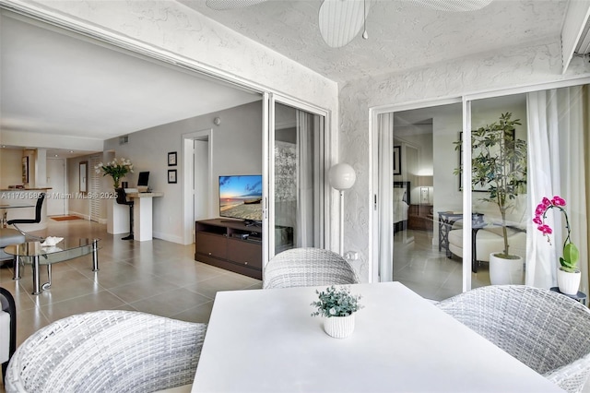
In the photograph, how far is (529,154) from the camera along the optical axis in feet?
8.57

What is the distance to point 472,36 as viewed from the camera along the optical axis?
237 cm

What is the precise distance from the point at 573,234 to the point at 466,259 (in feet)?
2.84

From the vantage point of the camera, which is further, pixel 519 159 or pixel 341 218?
pixel 341 218

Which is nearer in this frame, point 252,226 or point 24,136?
point 252,226

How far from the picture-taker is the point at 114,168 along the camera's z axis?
670 centimetres

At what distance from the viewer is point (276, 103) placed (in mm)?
2869

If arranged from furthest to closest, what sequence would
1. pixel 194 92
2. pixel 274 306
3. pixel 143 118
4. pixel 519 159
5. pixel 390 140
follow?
pixel 143 118
pixel 194 92
pixel 390 140
pixel 519 159
pixel 274 306

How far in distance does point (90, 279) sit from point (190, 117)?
3.26 m

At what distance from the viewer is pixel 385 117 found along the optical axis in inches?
133

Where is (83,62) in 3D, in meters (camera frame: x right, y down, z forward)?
(-2.28, -1.45, 3.04)

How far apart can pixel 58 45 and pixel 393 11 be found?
3.04 metres

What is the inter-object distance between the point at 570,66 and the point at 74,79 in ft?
17.0

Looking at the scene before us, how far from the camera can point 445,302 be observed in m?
1.37

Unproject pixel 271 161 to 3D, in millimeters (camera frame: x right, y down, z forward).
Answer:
(-231, -339, 2770)

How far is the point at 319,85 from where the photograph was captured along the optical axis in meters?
3.33

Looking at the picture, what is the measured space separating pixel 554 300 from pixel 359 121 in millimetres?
2660

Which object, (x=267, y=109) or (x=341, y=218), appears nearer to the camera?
(x=267, y=109)

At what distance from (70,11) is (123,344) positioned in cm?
170

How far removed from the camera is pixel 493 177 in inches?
109

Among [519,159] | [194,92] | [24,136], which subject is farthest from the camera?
[24,136]

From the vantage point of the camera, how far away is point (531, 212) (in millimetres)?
2617

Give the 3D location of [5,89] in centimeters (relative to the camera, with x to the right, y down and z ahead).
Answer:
(-391, -144, 382)
